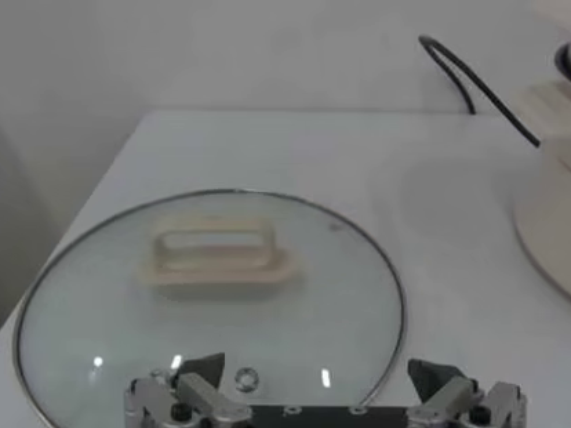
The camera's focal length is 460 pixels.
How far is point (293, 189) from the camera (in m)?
0.473
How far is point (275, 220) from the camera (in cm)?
41.9
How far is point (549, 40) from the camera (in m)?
0.578
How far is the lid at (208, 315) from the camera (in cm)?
33.0
